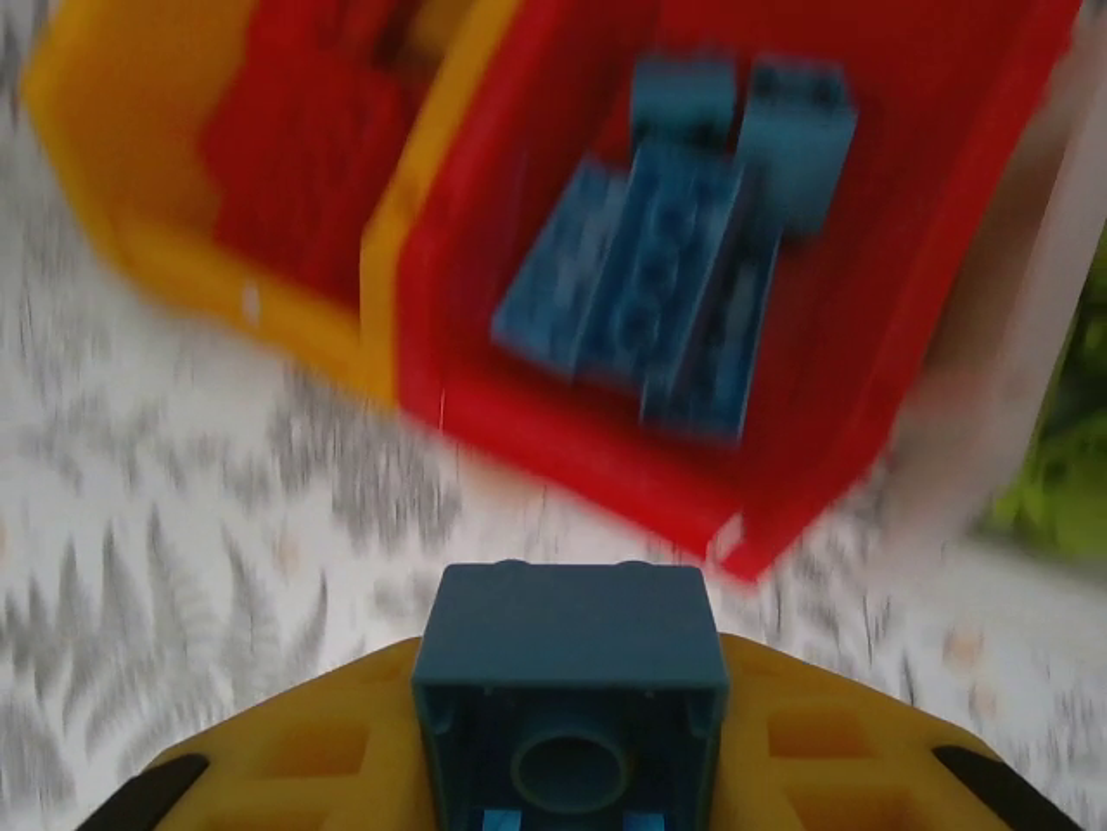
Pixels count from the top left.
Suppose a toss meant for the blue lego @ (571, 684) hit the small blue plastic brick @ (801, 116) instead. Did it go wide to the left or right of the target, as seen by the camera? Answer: Right.
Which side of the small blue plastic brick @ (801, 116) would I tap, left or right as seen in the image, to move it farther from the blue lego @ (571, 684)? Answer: Left.
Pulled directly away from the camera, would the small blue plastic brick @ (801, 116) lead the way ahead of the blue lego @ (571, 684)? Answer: Yes.
